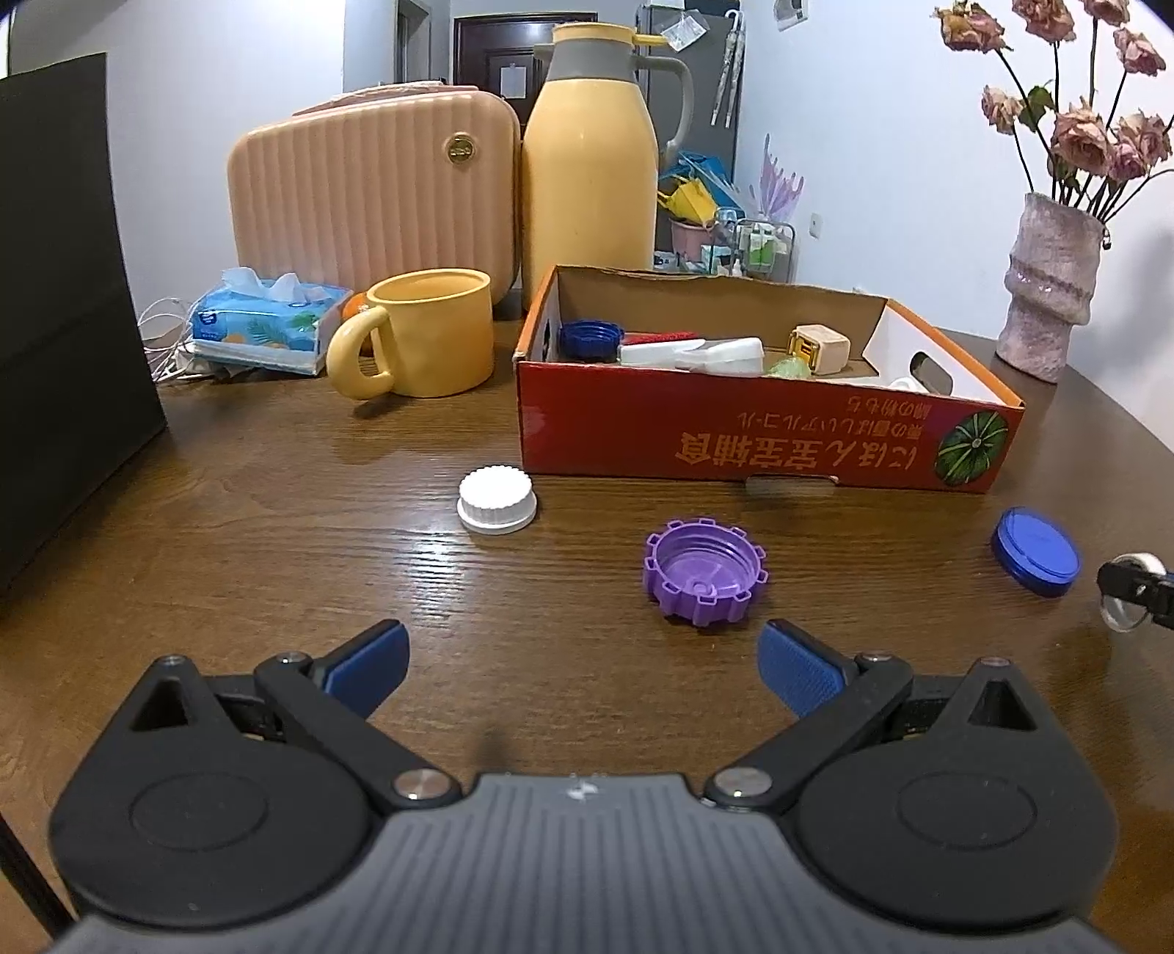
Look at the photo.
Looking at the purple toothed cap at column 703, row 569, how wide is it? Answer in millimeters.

about 53 millimeters

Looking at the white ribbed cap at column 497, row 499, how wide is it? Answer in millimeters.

about 41 millimeters

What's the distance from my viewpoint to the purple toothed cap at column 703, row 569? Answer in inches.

about 9.6 inches

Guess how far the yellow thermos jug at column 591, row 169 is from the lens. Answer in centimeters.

about 44.9 centimeters

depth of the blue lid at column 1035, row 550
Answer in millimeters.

about 243 millimeters

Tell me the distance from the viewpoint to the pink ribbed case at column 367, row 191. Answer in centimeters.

about 43.9 centimeters

